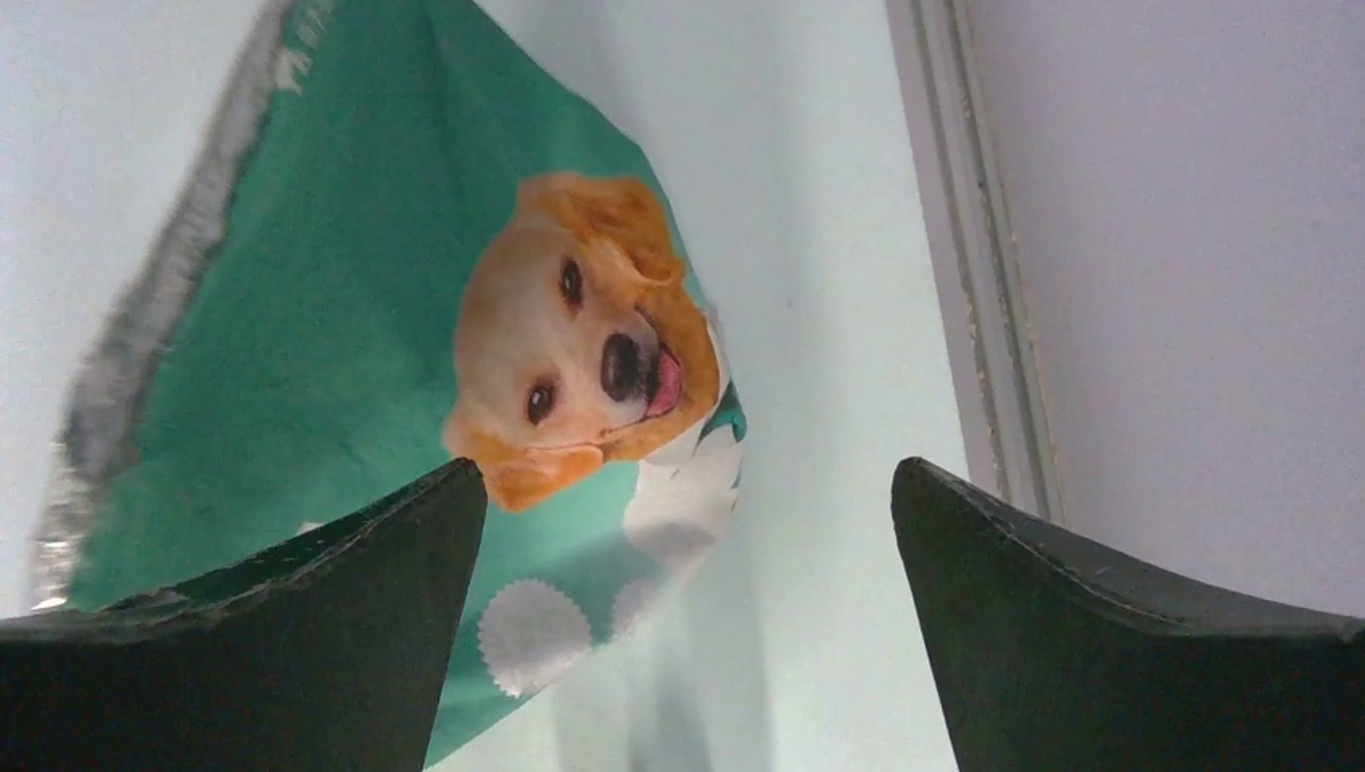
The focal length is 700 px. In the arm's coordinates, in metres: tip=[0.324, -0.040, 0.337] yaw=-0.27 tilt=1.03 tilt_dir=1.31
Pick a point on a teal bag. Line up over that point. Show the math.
Teal bag: pixel (424, 217)
Going straight down, the gripper lands at: (694, 478)
Error right in the picture ~ -0.064 m
Error up in the picture ~ 0.062 m
Picture right, in the arm's axes = (cos(yaw), sin(yaw)) = (cos(-0.27), sin(-0.27)) = (0.964, -0.267)
Picture up, in the arm's axes = (-sin(yaw), cos(yaw)) = (0.267, 0.964)
Move = error right * picture right + error up * picture up = -0.064 * (0.964, -0.267) + 0.062 * (0.267, 0.964) = (-0.045, 0.077) m
Target = tip + move = (0.324, -0.040) + (-0.045, 0.077) = (0.279, 0.037) m
Distance to move = sqrt((-0.045)**2 + 0.077**2) = 0.089 m
Lined up already (within 0.02 m)? 0.089 >= 0.02, so no
